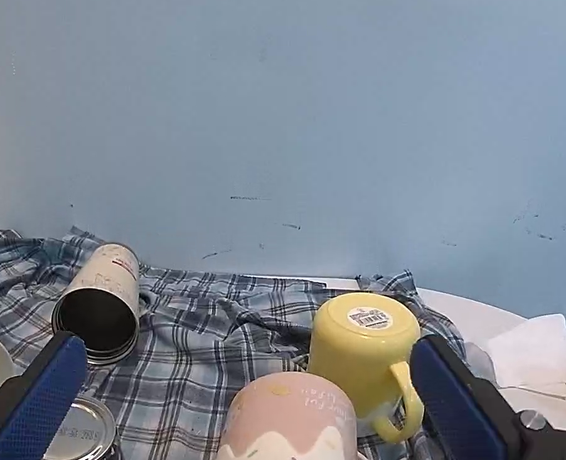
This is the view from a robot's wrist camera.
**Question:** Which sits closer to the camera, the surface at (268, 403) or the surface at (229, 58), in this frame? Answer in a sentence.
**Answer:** Pretty sure it's the surface at (268, 403).

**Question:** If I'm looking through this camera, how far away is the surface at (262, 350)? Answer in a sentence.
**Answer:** It's about 14.0in away.

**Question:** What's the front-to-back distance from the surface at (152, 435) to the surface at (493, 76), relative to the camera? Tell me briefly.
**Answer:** Around 8.9in deeper.

